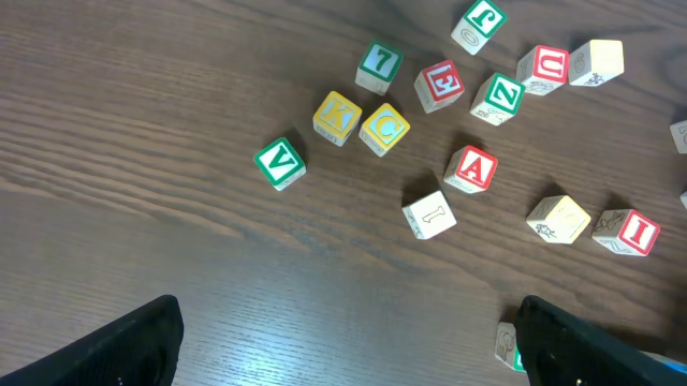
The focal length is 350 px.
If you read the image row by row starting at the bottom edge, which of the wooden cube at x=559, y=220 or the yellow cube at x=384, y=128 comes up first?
The wooden cube
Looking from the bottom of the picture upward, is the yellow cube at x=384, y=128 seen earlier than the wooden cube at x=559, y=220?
No
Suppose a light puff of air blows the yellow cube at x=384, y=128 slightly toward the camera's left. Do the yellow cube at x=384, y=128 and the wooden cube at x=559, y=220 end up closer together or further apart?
Further apart
